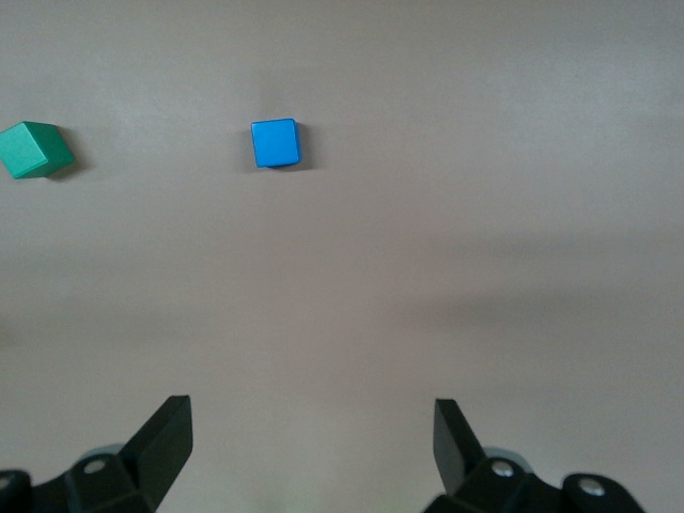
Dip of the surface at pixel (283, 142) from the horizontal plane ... 0°
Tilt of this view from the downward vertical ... 13°
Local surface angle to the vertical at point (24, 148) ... 89°
